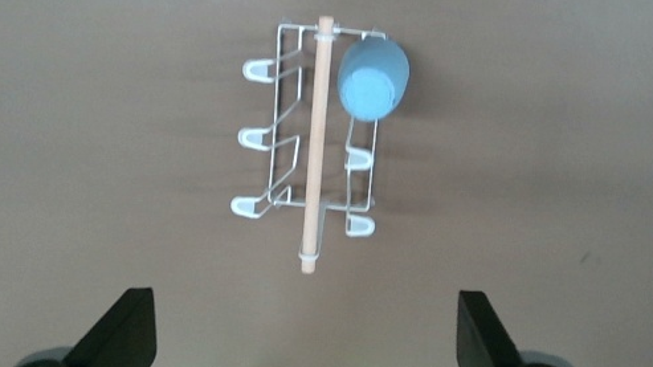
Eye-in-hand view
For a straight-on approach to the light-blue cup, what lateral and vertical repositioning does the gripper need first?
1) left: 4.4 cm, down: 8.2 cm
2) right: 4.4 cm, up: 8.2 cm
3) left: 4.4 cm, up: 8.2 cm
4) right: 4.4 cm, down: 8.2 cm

2

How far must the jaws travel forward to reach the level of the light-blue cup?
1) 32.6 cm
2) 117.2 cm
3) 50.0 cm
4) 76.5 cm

1

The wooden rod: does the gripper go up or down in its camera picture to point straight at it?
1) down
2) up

2

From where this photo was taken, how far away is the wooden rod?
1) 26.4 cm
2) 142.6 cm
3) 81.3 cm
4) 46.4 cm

4

